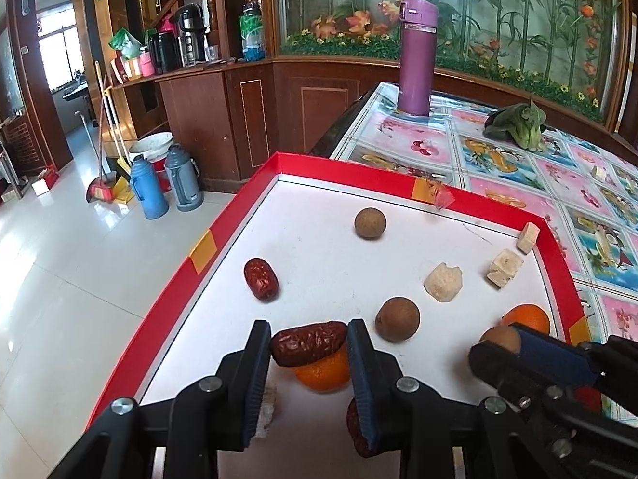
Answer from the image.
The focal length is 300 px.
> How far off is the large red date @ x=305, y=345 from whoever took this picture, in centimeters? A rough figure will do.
11cm
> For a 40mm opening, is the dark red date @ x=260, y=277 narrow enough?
yep
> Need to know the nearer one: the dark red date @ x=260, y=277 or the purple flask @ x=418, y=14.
the dark red date
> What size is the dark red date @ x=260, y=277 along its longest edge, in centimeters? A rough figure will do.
3cm
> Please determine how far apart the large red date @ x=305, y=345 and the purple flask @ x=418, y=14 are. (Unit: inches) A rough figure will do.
20in
